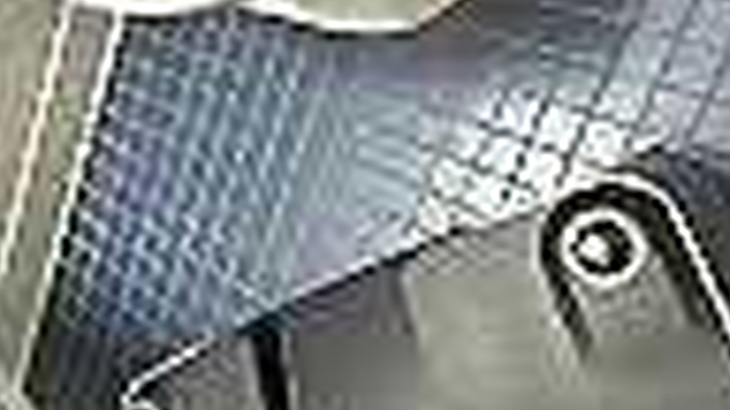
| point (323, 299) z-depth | 26.8 inches. |
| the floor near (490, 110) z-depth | 33.0 inches. |
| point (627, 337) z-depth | 19.3 inches. |
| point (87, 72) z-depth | 47.2 inches. |
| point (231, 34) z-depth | 42.0 inches. |
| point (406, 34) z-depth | 35.5 inches. |
